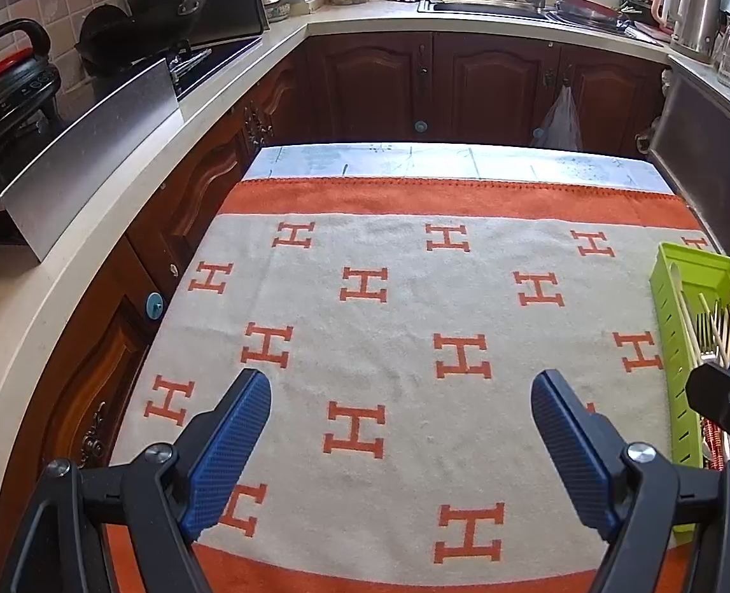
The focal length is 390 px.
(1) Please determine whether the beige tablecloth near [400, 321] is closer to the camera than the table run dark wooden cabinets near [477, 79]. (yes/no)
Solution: Yes
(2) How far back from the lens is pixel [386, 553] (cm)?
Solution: 22.9 cm
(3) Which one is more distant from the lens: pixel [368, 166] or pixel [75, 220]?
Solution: Pixel [368, 166]
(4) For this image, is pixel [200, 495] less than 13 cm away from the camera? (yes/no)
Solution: Yes
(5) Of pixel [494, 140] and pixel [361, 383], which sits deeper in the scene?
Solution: Pixel [494, 140]
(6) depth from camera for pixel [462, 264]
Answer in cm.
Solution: 39.3 cm
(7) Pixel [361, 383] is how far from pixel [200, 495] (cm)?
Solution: 25.0 cm
